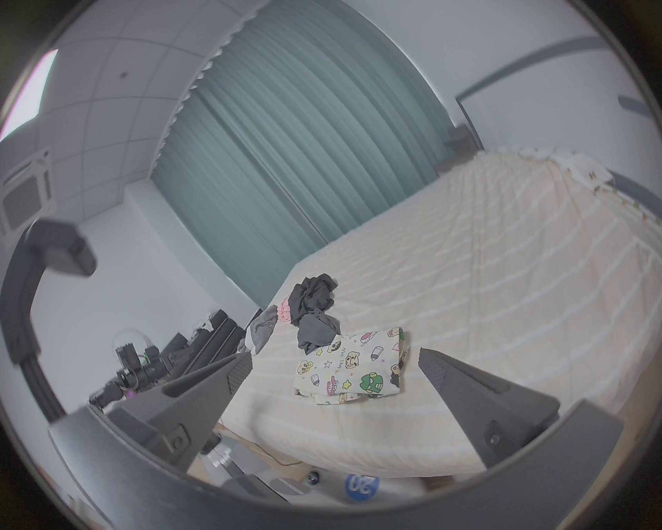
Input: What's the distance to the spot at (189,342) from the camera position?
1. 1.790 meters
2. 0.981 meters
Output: 1. 1.790 meters
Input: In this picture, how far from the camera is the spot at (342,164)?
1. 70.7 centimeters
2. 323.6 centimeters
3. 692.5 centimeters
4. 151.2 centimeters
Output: 4. 151.2 centimeters
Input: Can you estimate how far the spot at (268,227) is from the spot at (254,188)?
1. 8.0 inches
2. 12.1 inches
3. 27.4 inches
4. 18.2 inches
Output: 4. 18.2 inches
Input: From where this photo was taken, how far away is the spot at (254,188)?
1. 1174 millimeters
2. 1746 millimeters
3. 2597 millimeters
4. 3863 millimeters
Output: 2. 1746 millimeters
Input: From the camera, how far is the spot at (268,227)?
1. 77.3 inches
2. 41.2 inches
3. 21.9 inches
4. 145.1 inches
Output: 1. 77.3 inches
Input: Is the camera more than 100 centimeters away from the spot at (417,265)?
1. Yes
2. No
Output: 2. No
